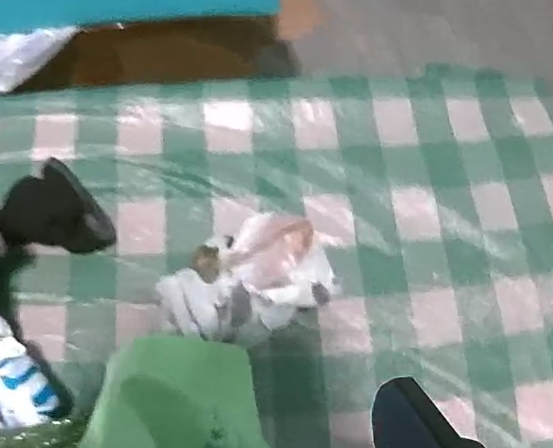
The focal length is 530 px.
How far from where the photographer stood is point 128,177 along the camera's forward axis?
13.36 inches

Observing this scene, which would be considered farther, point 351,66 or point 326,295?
point 351,66

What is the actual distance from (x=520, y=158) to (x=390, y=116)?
0.105m

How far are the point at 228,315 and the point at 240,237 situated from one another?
0.058 meters

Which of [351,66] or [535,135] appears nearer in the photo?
[535,135]

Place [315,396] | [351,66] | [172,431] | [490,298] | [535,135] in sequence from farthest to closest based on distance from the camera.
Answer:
[351,66]
[535,135]
[490,298]
[315,396]
[172,431]

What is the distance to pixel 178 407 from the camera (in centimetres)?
23.8

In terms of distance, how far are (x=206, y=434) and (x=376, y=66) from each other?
840 millimetres

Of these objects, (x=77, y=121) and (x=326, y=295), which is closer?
(x=326, y=295)

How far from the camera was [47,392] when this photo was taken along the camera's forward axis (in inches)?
9.43

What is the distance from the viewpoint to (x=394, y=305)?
0.322 m

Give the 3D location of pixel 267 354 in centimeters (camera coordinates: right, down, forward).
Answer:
(-0.4, 7.5, 30.2)

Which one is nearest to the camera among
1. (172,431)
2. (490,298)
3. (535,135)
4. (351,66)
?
(172,431)

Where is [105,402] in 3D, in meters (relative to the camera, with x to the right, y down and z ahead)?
(-0.071, 0.077, 0.211)

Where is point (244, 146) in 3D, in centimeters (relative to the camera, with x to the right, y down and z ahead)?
(-2.1, -5.2, 35.6)

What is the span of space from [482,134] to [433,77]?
58 millimetres

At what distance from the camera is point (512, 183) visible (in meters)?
0.360

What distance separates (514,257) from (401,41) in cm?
77.3

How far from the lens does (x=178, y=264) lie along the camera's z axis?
1.055ft

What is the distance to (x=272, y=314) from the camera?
288 mm

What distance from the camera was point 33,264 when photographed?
307 mm

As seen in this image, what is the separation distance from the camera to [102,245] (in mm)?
318

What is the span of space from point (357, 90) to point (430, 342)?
0.592 ft
